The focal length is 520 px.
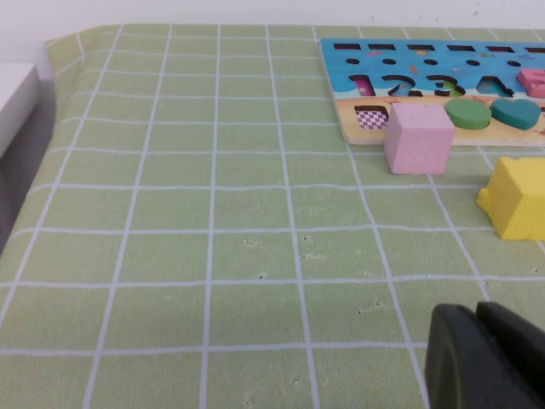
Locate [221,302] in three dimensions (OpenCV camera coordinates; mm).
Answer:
(-26, 45, 252)

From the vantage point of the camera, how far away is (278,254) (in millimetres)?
280

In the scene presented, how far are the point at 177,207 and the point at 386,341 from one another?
14.1cm

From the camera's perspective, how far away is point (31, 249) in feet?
0.891

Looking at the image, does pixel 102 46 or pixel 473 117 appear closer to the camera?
pixel 473 117

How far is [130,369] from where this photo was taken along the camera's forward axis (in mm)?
221

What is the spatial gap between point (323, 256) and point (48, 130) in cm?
38.4

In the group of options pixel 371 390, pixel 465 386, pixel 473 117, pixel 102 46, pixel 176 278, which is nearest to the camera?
pixel 465 386

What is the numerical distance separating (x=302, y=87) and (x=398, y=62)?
0.327 ft

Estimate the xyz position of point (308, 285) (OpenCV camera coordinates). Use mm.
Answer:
(17, 39, 264)

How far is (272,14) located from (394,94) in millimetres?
191

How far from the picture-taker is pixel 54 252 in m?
0.270

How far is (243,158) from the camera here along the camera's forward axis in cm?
35.0

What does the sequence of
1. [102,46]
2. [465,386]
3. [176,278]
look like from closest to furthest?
[465,386]
[176,278]
[102,46]

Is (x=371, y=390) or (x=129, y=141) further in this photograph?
(x=129, y=141)

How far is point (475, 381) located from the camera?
0.263 ft

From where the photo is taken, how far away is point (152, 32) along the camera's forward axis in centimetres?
50.6

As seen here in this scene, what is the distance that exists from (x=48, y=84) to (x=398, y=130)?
1.192 ft

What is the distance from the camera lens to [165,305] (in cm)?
24.9

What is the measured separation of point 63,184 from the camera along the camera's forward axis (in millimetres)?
314

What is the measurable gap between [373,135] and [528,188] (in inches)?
4.77

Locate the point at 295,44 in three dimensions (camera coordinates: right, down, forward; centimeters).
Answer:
(2.0, -16.1, 50.7)

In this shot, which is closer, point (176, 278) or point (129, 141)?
point (176, 278)
